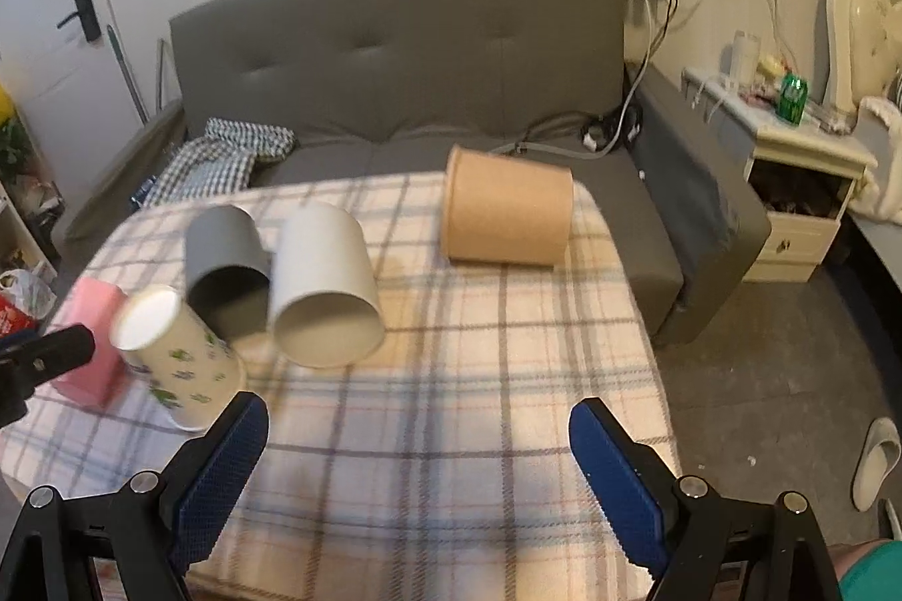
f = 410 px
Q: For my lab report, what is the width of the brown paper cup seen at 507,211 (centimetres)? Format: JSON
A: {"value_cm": 8.5}
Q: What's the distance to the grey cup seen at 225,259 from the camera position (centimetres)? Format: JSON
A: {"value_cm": 25.0}
